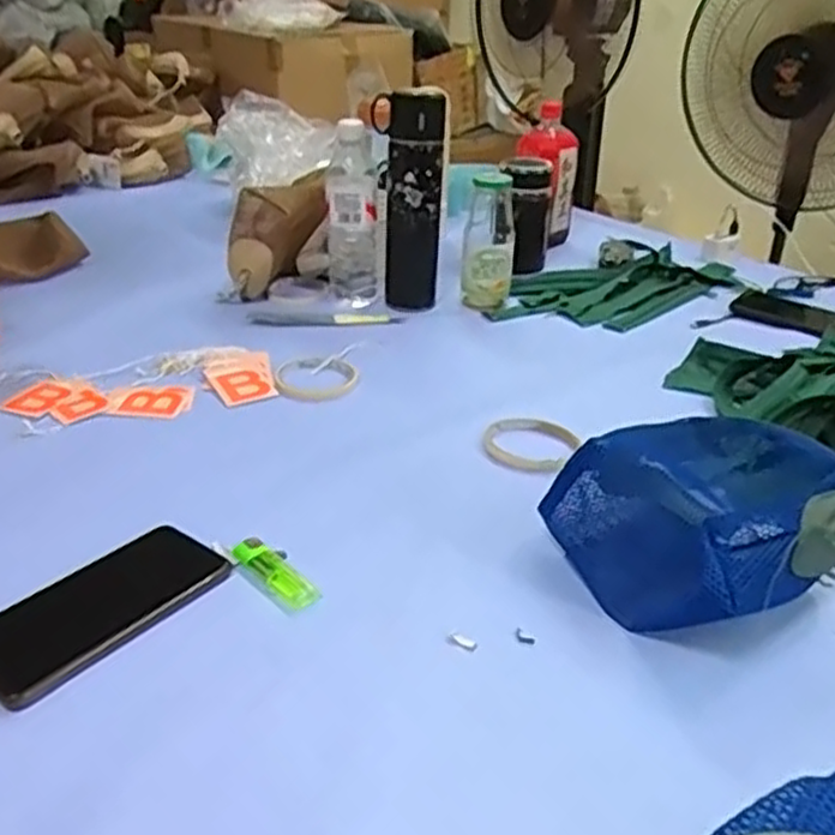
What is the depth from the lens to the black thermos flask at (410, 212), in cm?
104.7
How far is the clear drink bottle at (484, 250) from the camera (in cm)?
109.0
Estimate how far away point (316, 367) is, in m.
0.882
